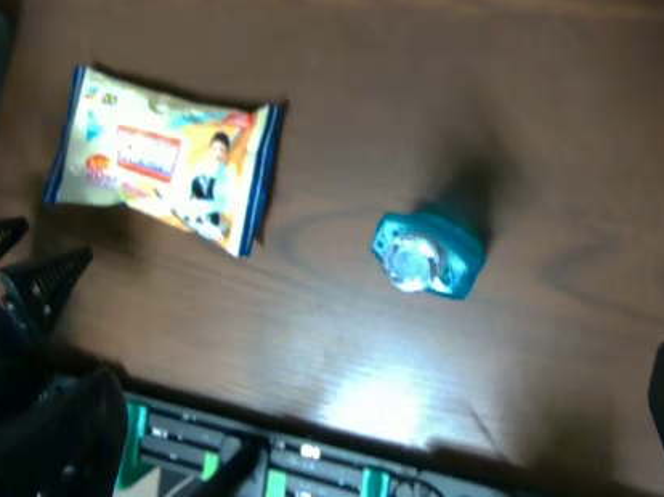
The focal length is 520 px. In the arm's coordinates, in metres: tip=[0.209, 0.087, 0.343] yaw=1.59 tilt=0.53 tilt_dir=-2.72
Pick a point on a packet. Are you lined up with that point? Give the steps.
Packet: at (167, 154)
Where the gripper would land: (454, 285)
Offset right in the picture ~ -0.255 m
Offset up in the picture ~ 0.098 m
Picture right, in the arm's axes = (cos(yaw), sin(yaw)) = (cos(1.59), sin(1.59)) = (-0.019, 1.000)
Picture up, in the arm's axes = (-sin(yaw), cos(yaw)) = (-1.000, -0.019)
Move = offset right * picture right + offset up * picture up = -0.255 * (-0.019, 1.000) + 0.098 * (-1.000, -0.019) = (-0.093, -0.257) m
Target = tip + move = (0.209, 0.087) + (-0.093, -0.257) = (0.116, -0.170) m
Length of the move = sqrt((-0.093)**2 + (-0.257)**2) = 0.273 m
Lined up (within 0.02 m)? 0.273 >= 0.02, so no
